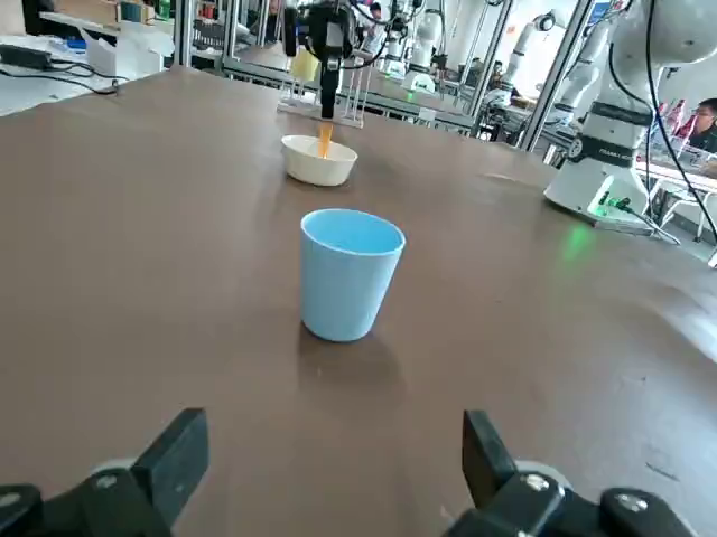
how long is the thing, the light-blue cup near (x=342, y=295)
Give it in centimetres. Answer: around 10.2 cm
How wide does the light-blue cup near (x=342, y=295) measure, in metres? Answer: around 0.065 m
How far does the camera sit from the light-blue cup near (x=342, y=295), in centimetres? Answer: around 30.5 cm
